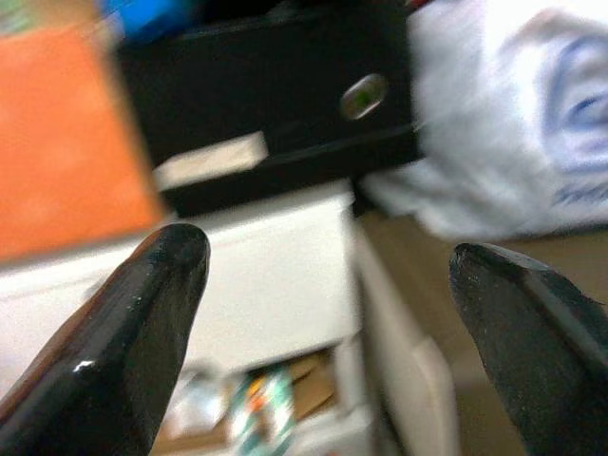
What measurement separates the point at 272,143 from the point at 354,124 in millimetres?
65

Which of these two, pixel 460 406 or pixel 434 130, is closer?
pixel 460 406

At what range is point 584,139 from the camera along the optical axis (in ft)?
0.959

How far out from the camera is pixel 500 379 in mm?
80

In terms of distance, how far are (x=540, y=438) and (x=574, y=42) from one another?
1.033 ft

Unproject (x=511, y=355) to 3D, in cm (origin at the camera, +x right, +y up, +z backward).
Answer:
(4.0, -2.5, -7.6)

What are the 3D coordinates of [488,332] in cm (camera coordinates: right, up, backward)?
(4.0, -2.3, -8.4)

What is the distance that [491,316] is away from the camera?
0.271ft

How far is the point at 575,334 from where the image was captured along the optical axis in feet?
0.198

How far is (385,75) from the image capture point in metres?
0.284

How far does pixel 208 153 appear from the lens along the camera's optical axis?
0.926 feet

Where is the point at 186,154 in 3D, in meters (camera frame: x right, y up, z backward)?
(-0.087, 0.053, -0.279)

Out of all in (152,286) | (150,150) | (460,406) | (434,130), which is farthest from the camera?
(434,130)

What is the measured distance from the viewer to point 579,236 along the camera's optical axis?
325mm

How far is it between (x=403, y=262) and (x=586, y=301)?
0.257m

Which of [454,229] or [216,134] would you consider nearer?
[216,134]

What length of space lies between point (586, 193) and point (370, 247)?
0.567 ft

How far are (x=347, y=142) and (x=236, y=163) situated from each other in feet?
0.286

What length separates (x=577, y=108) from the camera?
29.1 centimetres

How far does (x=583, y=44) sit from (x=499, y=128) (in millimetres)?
79

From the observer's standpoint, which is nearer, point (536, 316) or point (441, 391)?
point (536, 316)

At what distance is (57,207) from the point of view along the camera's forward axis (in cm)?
28.0

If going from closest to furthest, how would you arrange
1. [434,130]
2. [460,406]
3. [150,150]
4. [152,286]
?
[152,286], [460,406], [150,150], [434,130]
